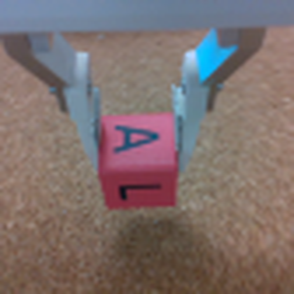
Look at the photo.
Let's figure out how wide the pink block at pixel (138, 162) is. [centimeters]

3.6

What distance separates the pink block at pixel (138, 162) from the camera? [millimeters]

172

